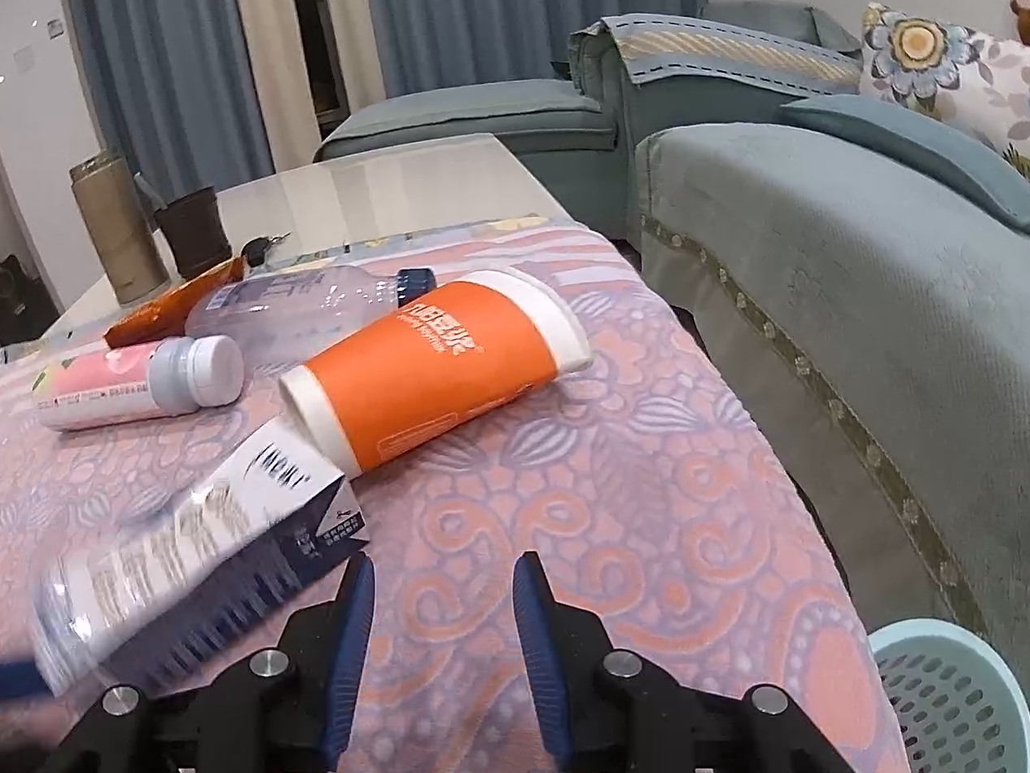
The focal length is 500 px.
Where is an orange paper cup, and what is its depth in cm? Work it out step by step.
Position in the image: (440, 375)
Edges: (298, 430), (565, 301)
Apparent span = sqrt((565 - 298)^2 + (430 - 301)^2) = 297 px
Real span ≈ 12.0 cm
Depth = focal length * real span / apparent span = 500 * 12.0 / 297 = 20.2 cm
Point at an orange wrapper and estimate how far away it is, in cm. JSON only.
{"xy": [173, 301], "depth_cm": 28.1}
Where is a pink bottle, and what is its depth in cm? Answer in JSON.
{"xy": [139, 379], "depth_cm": 24.8}
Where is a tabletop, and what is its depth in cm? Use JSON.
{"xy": [653, 489], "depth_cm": 18.0}
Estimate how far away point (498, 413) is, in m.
0.226
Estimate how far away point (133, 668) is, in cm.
13.5
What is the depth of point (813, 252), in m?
0.441
